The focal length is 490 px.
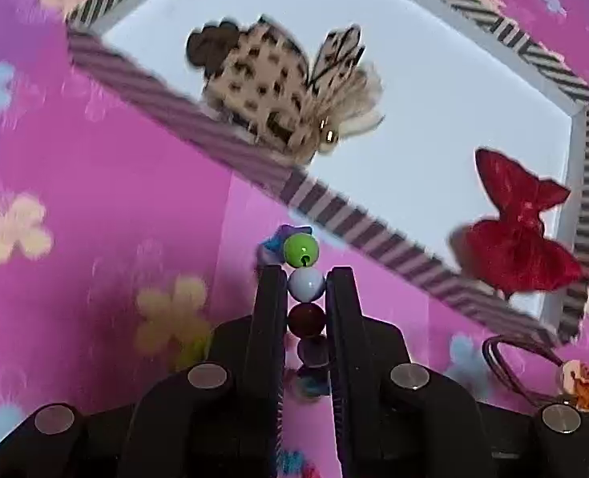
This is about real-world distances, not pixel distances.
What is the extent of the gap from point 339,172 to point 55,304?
16.6cm

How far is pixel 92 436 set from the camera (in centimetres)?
7.5

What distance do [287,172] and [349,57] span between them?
0.309 ft

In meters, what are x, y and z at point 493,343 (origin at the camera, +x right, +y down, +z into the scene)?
(0.112, 0.063, 0.263)

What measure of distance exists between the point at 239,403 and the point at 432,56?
1.058ft

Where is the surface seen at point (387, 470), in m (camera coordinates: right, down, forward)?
(0.015, 0.038, 0.073)

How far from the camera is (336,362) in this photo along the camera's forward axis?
92 millimetres

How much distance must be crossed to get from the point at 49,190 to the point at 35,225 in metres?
0.020

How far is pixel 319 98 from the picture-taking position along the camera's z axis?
0.265 m

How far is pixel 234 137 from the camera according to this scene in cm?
22.9

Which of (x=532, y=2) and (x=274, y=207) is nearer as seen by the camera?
(x=274, y=207)

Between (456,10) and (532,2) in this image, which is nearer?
(456,10)

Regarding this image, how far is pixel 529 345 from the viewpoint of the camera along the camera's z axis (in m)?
0.260

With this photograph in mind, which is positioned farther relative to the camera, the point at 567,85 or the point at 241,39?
the point at 567,85

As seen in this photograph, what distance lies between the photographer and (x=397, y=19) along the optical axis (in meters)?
0.341

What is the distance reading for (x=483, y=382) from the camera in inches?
10.01

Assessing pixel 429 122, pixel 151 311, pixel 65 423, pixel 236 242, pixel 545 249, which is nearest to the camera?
pixel 65 423

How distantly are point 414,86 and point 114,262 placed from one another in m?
0.225

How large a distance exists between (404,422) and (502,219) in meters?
0.222

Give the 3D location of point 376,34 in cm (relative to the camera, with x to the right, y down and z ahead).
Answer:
(5.9, -14.5, 32.8)

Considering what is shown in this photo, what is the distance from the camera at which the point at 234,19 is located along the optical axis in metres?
0.295

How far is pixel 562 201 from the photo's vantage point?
29.2cm

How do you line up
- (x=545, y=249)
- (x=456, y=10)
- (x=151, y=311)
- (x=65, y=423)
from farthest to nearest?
(x=456, y=10)
(x=545, y=249)
(x=151, y=311)
(x=65, y=423)
